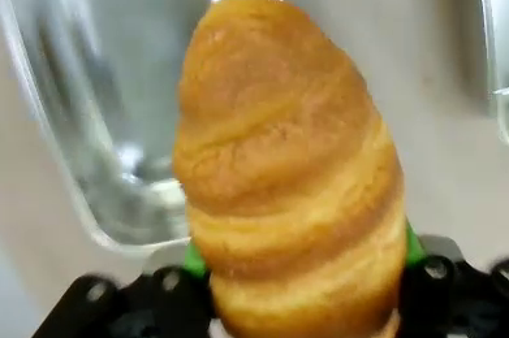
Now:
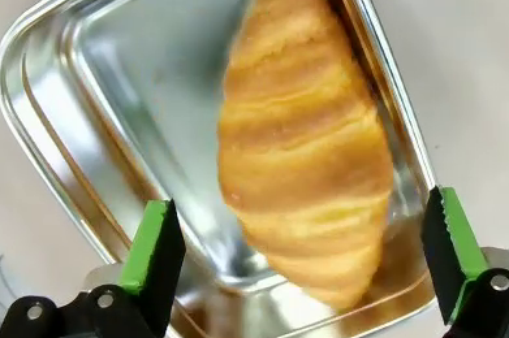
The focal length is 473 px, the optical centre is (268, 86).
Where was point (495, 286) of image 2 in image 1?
on the gripper
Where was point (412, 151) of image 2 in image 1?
hidden
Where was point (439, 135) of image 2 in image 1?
hidden
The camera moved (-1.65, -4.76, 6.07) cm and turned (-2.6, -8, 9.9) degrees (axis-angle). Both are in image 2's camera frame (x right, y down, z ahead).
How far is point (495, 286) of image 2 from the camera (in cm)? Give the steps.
Same point in image 1: it moves with the camera, so can't triangulate
Depth by eye ~ 8.7 cm
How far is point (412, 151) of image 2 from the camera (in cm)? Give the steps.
Same point in image 1: hidden, so can't triangulate
Depth by eye ~ 16.7 cm
